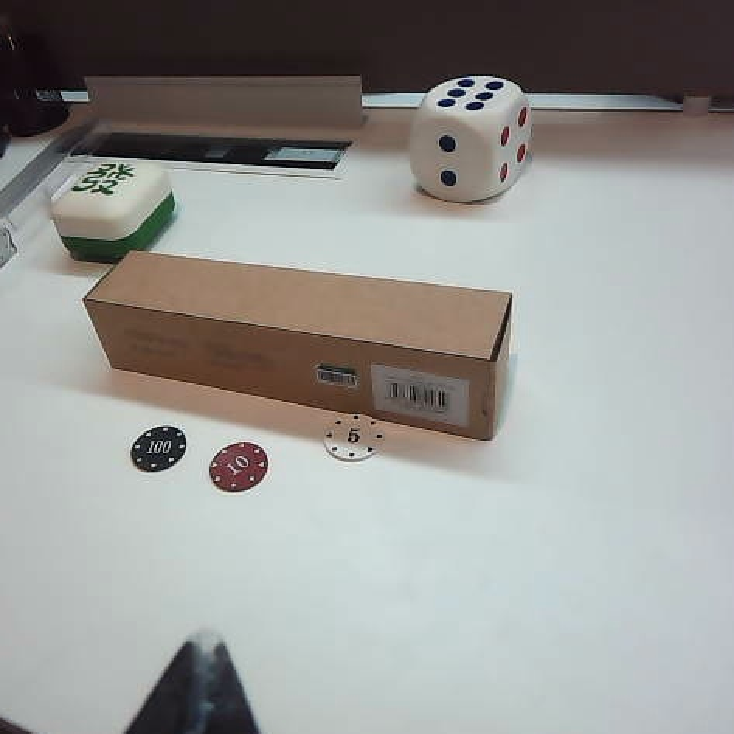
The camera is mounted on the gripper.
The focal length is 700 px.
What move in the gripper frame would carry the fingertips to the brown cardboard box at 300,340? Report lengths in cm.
Go 2.1cm right, 13.6cm down and 33.0cm forward.
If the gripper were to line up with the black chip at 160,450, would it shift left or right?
Left.
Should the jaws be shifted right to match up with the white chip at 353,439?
Yes.
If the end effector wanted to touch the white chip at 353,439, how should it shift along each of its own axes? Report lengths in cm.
Using the gripper's own axes, the move from the fingertips to the white chip at 353,439 is 5.6cm right, 19.5cm down and 30.4cm forward.
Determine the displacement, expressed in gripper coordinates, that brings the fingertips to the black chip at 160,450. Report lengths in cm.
It's 7.2cm left, 21.6cm down and 31.7cm forward in the gripper's frame.
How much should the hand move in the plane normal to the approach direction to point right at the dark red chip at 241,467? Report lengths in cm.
It's 1.6cm left and 21.0cm down.
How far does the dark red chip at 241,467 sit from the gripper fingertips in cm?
The gap is 36.1cm.
